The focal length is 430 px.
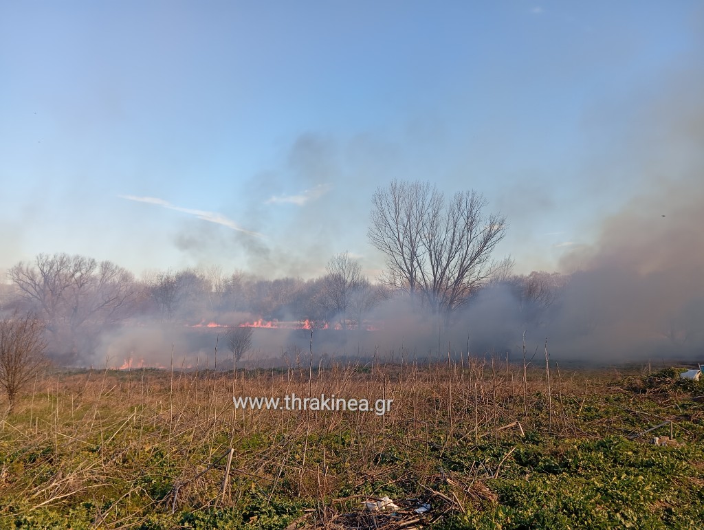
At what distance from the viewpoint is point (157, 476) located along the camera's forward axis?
7.08 meters

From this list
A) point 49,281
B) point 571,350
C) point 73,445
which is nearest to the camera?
point 73,445

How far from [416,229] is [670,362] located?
18.1 metres

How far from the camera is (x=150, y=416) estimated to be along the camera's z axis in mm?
10906

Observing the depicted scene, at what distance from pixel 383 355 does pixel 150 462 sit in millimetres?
28460

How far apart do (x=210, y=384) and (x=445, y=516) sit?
37.4 feet

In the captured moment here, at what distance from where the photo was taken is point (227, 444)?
880 centimetres

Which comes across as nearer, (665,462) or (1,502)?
(1,502)

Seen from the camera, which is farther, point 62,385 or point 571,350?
point 571,350

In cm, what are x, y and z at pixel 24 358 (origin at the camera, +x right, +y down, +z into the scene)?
(-1033, 295, 1355)

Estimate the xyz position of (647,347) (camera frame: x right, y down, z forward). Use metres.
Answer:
(23.06, 6.44, 33.56)

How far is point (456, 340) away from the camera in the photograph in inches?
1398

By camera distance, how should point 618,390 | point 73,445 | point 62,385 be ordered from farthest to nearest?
point 62,385 → point 618,390 → point 73,445

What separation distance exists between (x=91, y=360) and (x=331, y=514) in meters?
40.2

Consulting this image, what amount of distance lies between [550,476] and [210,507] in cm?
510

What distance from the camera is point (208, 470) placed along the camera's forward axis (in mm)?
6512

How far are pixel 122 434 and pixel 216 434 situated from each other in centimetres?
206

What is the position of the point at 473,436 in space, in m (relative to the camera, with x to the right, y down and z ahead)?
(2.61, 3.68, 9.24)

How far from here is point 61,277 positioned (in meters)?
42.0

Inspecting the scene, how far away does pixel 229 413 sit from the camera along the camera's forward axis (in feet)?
37.1

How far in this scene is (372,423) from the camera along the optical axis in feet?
33.0

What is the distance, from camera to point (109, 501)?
6258 mm

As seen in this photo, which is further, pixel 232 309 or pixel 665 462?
pixel 232 309
